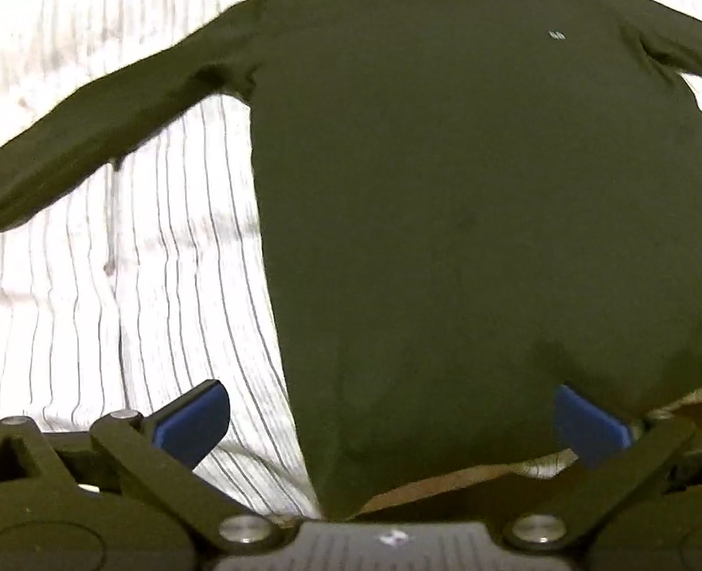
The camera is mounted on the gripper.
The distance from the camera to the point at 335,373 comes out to 31.4 cm.
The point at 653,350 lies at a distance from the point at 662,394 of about 3.4 cm.
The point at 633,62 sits 45.2 cm from the camera.
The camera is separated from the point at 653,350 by 31.1 cm.
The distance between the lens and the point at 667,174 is 38.1 cm.
